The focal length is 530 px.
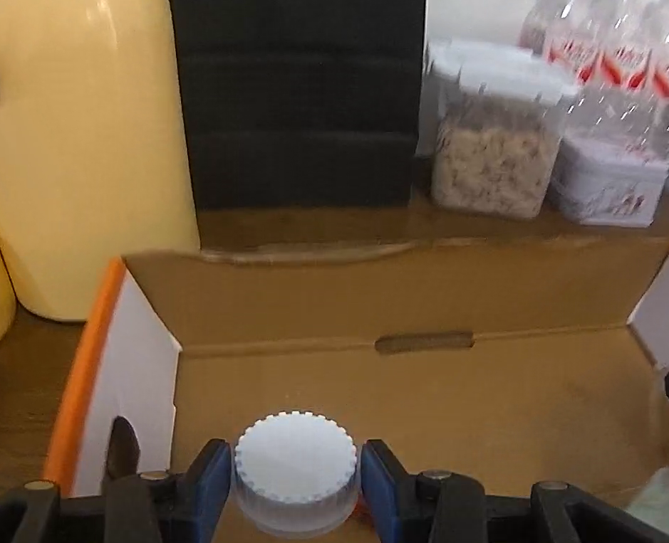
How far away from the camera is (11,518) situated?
77mm

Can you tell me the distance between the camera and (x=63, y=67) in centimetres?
22.9

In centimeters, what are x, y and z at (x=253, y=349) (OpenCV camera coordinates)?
(-4.5, 4.3, 28.9)

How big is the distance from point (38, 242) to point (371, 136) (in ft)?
0.83

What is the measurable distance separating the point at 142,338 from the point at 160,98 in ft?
0.46

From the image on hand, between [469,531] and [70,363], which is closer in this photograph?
[469,531]

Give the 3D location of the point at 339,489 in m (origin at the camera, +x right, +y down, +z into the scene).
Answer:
(0.002, 0.056, 0.128)

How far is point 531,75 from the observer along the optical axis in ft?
1.21

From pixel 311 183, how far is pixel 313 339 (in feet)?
0.56

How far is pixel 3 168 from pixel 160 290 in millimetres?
117

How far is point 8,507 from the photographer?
7.8cm

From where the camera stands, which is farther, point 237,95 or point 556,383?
point 237,95

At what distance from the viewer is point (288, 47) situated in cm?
36.7

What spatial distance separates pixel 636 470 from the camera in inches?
9.16

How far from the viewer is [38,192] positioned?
25.9 centimetres

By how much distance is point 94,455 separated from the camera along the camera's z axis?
6.66 inches

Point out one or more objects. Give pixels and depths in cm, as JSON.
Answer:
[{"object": "open cardboard box", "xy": [516, 302], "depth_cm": 29.7}]

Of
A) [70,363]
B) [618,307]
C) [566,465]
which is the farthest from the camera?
[618,307]
